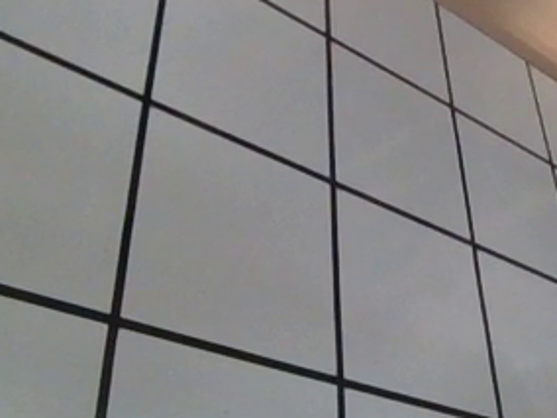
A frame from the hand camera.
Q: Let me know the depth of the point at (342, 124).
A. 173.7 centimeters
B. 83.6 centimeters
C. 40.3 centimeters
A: C
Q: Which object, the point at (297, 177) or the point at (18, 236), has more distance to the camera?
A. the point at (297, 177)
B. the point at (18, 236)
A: A
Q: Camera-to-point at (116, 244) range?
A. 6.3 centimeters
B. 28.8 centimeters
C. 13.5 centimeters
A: B
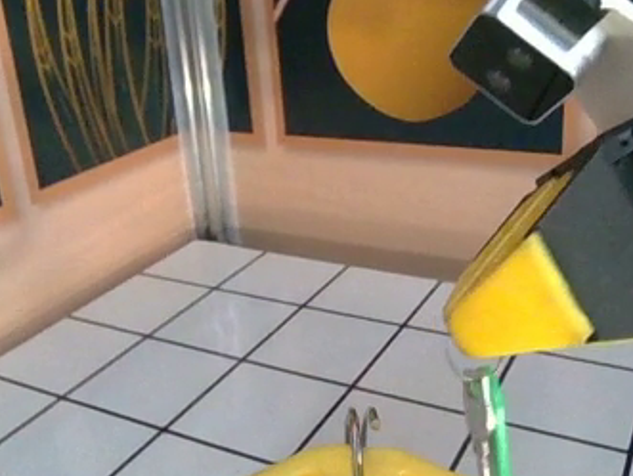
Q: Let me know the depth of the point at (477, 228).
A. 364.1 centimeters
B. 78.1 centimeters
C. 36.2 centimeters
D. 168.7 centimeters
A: B
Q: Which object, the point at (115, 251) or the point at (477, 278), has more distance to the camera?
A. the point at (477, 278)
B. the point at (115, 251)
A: B
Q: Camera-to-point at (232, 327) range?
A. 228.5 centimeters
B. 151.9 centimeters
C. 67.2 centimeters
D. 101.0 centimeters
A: C
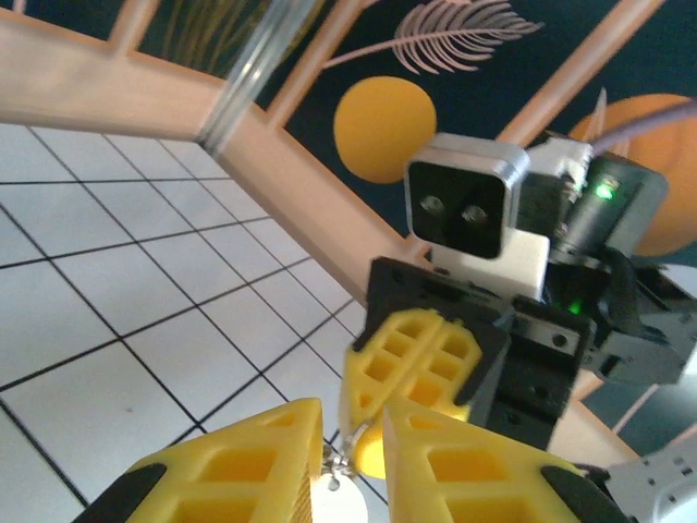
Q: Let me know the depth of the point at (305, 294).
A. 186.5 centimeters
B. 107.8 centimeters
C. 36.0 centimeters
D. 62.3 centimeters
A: D
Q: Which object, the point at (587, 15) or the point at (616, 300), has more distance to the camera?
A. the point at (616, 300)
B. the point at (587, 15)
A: B
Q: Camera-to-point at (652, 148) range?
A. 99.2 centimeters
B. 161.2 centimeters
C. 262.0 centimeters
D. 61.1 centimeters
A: D
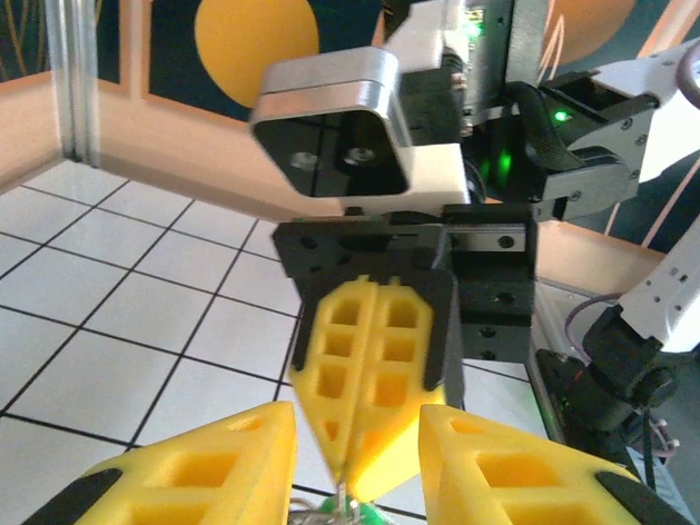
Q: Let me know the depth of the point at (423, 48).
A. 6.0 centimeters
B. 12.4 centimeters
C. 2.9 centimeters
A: B
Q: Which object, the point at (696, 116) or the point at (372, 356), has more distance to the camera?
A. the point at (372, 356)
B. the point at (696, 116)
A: B
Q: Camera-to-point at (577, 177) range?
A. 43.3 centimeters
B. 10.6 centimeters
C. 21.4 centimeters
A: C
